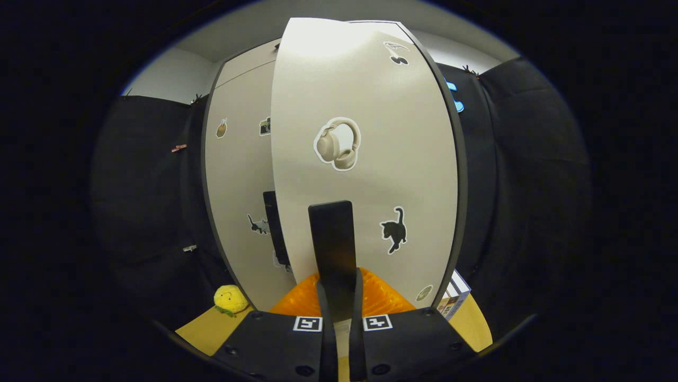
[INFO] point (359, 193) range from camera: 12.7cm
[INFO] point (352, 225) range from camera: 11.6cm
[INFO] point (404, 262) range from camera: 14.4cm
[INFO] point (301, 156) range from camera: 11.4cm
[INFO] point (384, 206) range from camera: 13.2cm
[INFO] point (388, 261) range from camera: 14.0cm
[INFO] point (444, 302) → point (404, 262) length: 13.7cm
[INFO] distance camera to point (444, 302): 16.3cm
